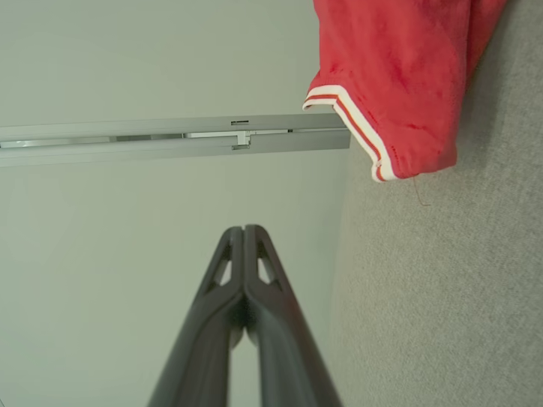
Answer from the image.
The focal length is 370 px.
The depth at the point at (515, 153) is 14 centimeters.
The depth at the point at (521, 345) is 14 centimeters.
The depth at the point at (533, 291) is 13 centimeters.
The depth at the point at (421, 375) is 19 centimeters.
The depth at the point at (433, 190) is 19 centimeters.
